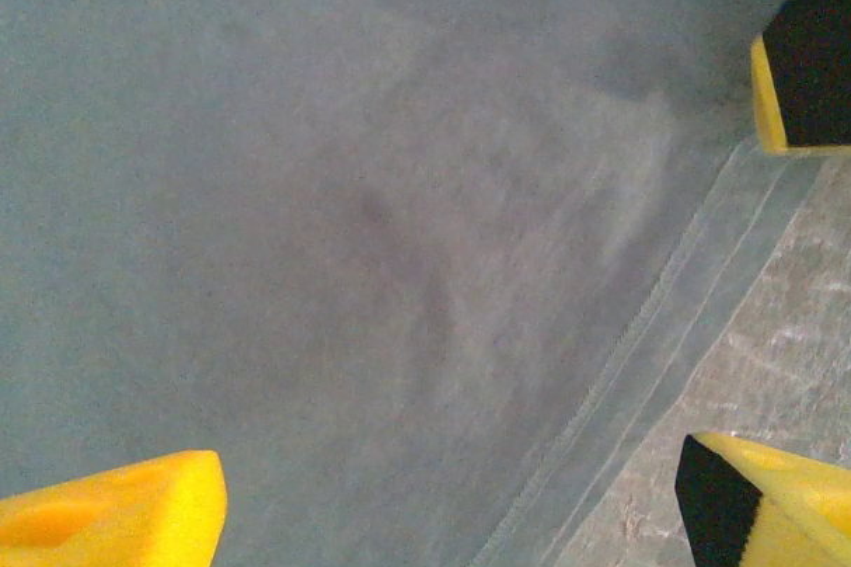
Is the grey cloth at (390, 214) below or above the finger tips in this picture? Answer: Above.
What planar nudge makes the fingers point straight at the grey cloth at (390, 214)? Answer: 20mm to the left; 4mm up.
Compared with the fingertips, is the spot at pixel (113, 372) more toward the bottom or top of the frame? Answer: Top.
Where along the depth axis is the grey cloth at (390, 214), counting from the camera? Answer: 187mm.
